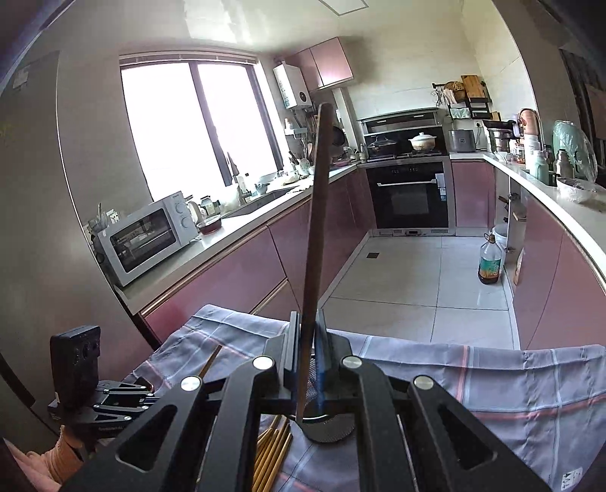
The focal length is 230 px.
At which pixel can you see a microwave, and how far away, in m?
(144, 235), 0.810 m

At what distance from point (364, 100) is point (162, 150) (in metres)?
2.22

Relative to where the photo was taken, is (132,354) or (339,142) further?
(339,142)

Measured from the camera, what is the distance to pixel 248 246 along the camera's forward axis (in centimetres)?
104.4

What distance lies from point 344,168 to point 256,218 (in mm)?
1289

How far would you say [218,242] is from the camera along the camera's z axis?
911 millimetres

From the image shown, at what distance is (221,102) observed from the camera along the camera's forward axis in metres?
1.62

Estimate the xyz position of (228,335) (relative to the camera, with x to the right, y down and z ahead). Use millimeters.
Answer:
(-169, 163, 479)

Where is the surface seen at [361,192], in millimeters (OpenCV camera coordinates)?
(580, -722, 2262)

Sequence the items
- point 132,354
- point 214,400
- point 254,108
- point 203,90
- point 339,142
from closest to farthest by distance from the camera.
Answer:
point 214,400
point 132,354
point 203,90
point 254,108
point 339,142

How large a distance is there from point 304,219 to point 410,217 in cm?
129.4

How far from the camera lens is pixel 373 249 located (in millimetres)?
2210

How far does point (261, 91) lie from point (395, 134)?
1499 mm

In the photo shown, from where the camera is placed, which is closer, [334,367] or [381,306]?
[334,367]

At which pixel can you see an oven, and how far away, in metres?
(409, 197), 2.033 metres

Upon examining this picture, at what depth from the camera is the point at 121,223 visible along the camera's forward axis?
71.1 centimetres

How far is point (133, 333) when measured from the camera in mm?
539

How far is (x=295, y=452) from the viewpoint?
0.755 feet

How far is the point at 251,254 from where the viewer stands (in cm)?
106.5

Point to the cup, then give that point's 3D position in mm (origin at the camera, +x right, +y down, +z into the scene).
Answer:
(329, 427), at (28, 183, 209)
